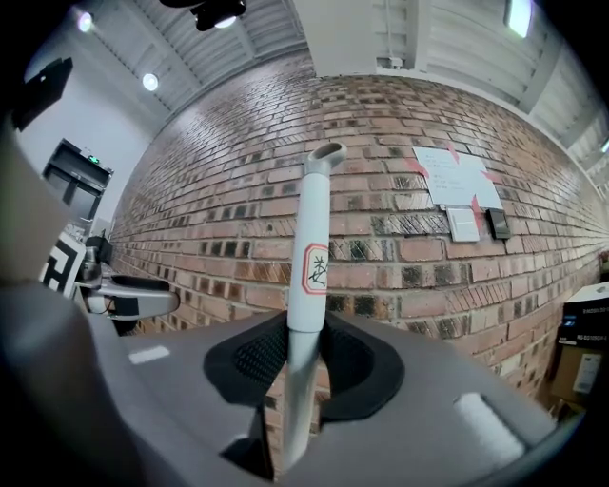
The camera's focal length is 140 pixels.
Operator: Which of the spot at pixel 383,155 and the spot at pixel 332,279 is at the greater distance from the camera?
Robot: the spot at pixel 383,155
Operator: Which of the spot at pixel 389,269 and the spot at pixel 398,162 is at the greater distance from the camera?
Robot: the spot at pixel 398,162
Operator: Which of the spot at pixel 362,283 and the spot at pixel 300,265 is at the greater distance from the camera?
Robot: the spot at pixel 362,283
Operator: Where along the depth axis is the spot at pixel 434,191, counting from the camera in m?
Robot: about 0.293m
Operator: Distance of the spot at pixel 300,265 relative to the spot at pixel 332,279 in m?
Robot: about 0.234m
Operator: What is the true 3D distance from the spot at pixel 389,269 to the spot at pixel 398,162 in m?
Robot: about 0.308m
